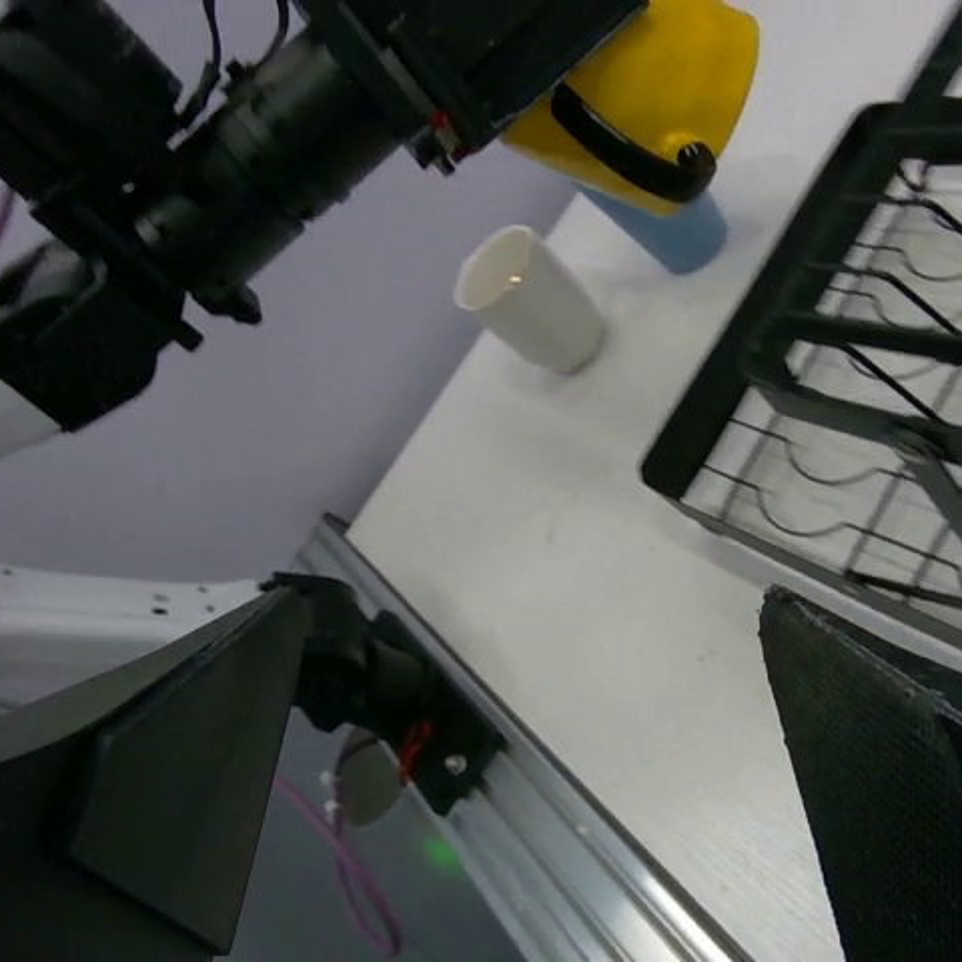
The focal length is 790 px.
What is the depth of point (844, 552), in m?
0.442
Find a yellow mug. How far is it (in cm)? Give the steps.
Pixel: (636, 125)
Edges: (585, 59), (730, 132)
Apparent span = √((730 - 585)² + (132 - 59)²) = 162 px
Actual span ≈ 6.3 cm
Distance = focal length · actual span / apparent span = 790 · 6.3 / 162 = 30.7 cm
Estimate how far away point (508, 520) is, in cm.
65.1
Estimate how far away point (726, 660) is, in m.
0.462
